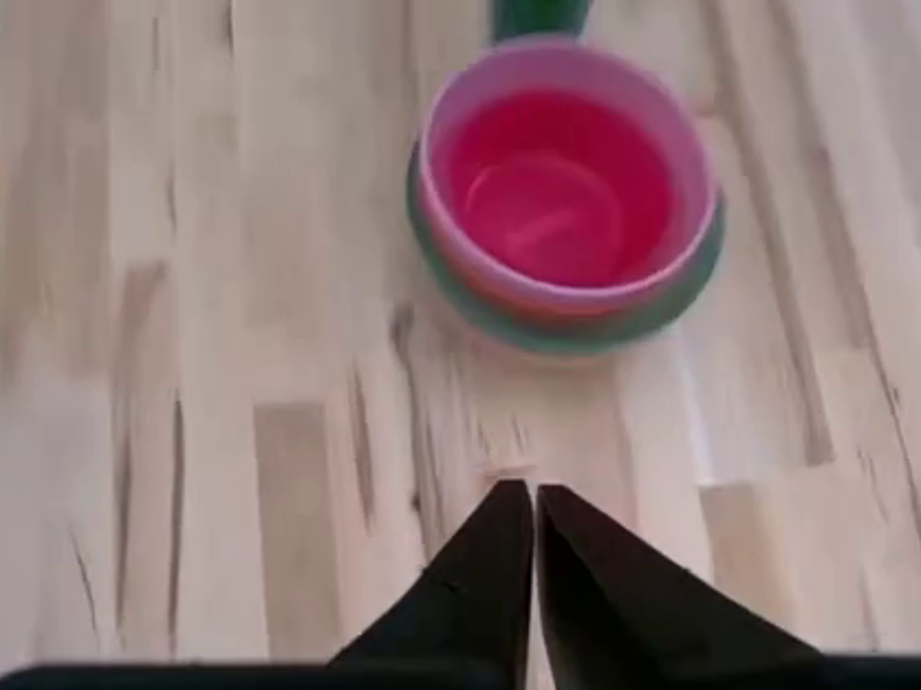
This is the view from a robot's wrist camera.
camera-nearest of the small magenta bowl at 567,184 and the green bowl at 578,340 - the green bowl
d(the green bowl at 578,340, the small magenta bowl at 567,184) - 4.4 inches
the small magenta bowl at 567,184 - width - 5.9 inches
